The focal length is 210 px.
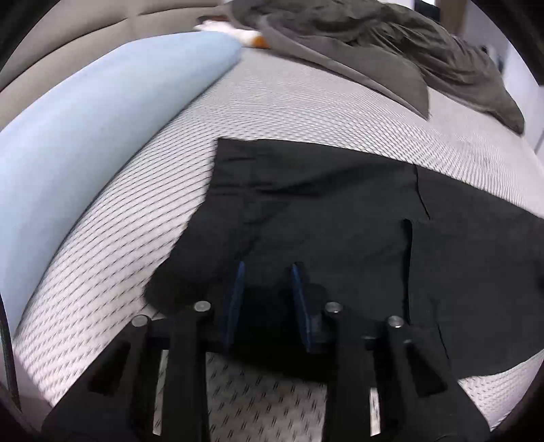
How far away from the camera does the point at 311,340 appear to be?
6.4cm

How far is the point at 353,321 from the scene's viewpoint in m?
0.067

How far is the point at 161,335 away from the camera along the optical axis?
6.0 centimetres

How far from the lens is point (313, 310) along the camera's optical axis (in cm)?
7.8

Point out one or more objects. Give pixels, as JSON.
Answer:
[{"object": "blue bolster", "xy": [102, 119]}]

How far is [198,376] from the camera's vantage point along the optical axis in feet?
0.150

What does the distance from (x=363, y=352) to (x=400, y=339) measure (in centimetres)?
1.8

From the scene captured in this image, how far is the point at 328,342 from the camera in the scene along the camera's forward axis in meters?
0.062

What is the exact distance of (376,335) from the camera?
0.060 m

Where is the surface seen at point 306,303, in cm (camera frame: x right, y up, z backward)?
(1.6, -3.7, -8.3)

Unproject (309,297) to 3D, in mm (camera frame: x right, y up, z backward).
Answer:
(19, -36, -87)

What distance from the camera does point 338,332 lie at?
6.2 cm

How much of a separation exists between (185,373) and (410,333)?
78 mm
